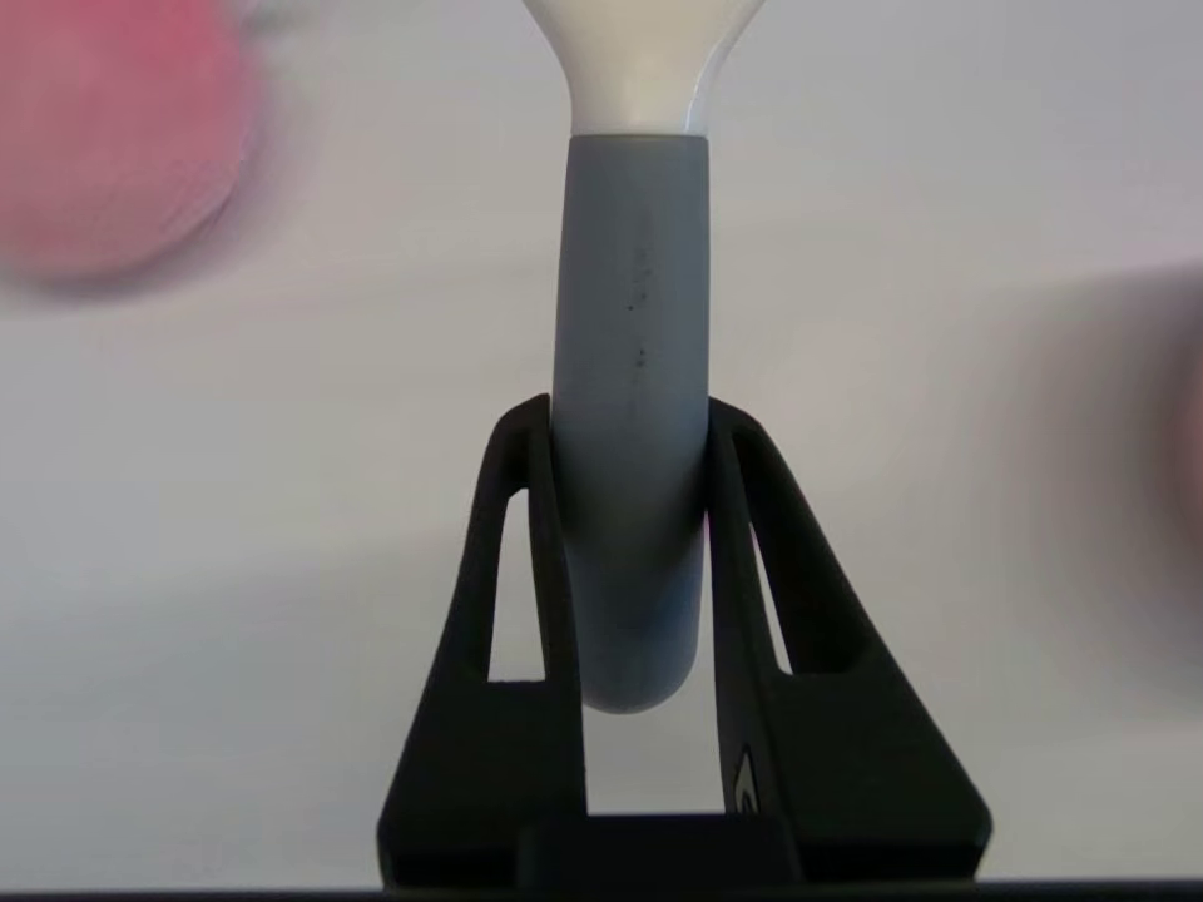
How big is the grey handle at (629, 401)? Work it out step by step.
True span ~ 8.6 cm
Edges: (624, 711), (635, 137)
Span in pixels = sqrt((635 - 624)**2 + (711 - 137)**2) = 574 px
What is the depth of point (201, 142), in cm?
23.3
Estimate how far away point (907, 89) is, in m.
0.283
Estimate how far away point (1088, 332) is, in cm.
27.6
